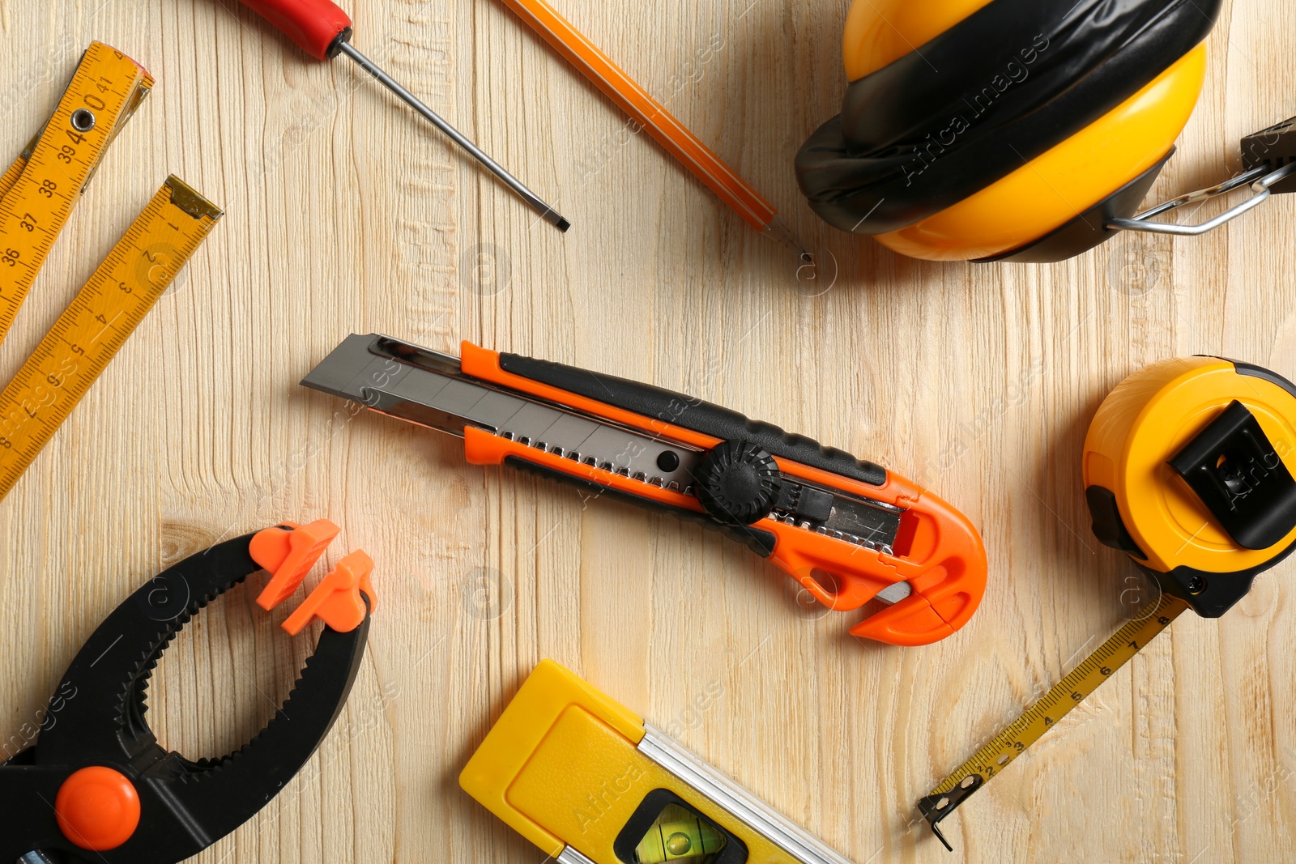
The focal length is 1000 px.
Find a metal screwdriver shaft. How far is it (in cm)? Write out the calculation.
Pixel: (458, 138)
Opposite edges: (341, 44), (567, 228)
Apparent span = sqrt((567 - 341)^2 + (228 - 44)^2) = 291 px
Real span ≈ 7.5 cm
Distance = focal length * real span / apparent span = 1000 * 7.5 / 291 = 25.8 cm
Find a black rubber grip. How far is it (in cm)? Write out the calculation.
Pixel: (693, 416)
Opposite edges: (499, 356), (885, 475)
Apparent span = sqrt((885 - 499)^2 + (475 - 356)^2) = 404 px
Real span ≈ 10.0 cm
Distance = focal length * real span / apparent span = 1000 * 10.0 / 404 = 24.8 cm
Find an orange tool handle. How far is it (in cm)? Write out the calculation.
Pixel: (784, 544)
Opposite edges: (462, 365), (982, 595)
Apparent span = sqrt((982 - 462)^2 + (595 - 365)^2) = 569 px
Real span ≈ 14.3 cm
Distance = focal length * real span / apparent span = 1000 * 14.3 / 569 = 25.1 cm
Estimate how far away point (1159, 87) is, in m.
0.205
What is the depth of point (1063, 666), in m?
0.276
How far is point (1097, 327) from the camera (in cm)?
27.4
